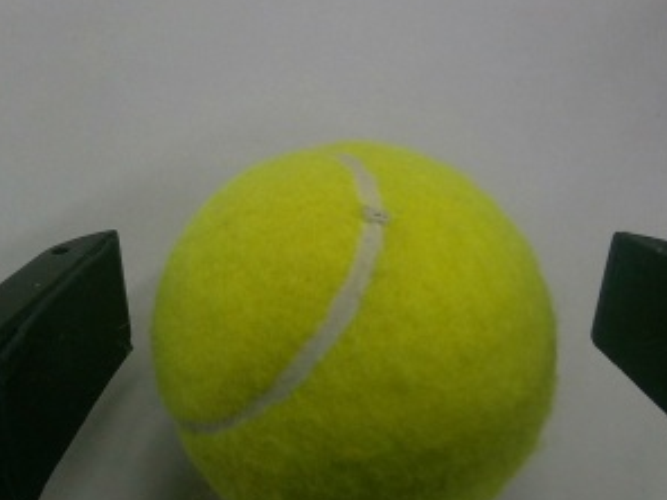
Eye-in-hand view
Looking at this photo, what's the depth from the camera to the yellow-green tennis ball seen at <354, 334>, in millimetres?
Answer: 56 millimetres
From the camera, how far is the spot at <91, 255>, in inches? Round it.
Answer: 3 inches
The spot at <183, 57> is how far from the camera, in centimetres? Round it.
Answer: 13 centimetres
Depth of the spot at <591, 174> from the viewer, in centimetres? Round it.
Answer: 17 centimetres
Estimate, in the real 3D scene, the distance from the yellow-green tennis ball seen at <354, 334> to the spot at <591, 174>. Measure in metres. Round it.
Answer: 0.14 metres
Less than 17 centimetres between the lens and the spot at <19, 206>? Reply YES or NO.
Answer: YES
